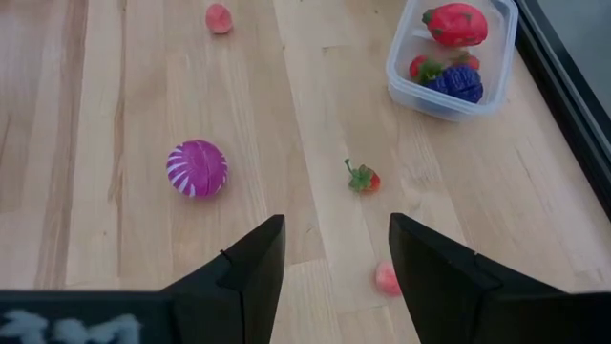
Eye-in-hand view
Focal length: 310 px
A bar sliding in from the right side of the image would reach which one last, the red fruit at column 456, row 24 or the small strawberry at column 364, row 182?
the small strawberry
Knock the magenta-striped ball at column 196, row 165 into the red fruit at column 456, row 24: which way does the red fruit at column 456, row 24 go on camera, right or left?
right
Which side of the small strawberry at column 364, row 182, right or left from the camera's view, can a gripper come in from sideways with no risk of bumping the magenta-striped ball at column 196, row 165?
right
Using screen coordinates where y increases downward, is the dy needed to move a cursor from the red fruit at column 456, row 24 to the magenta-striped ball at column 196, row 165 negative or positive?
positive
